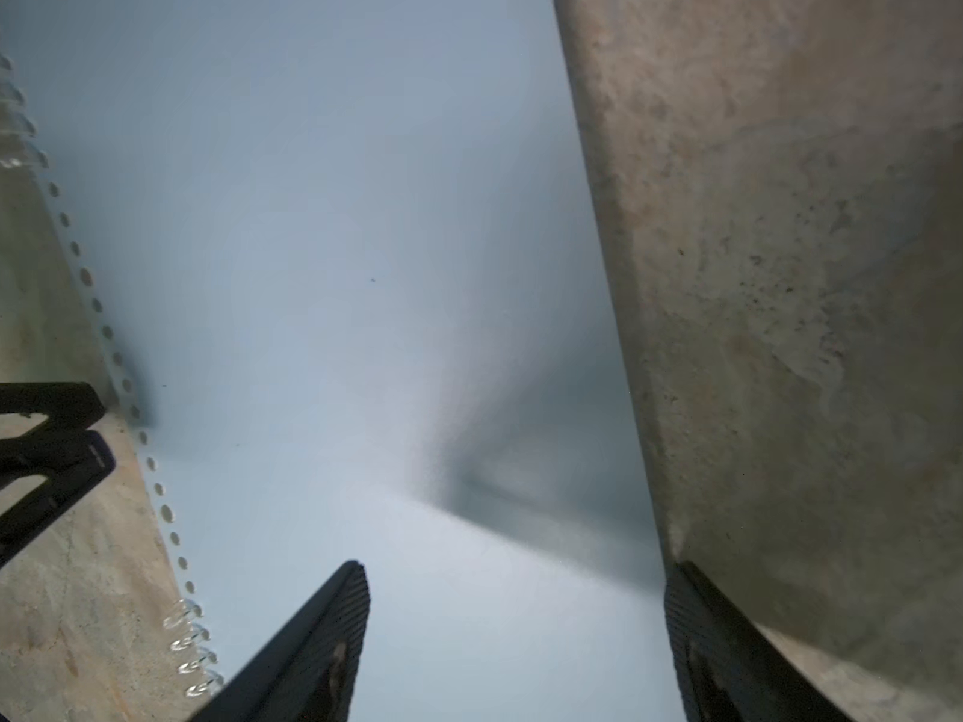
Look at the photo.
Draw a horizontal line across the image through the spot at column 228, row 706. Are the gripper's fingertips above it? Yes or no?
Yes.

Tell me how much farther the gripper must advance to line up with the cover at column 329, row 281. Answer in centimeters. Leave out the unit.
4.8

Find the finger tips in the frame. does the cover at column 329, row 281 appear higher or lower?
Higher.

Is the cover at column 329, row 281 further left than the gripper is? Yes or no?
Yes.

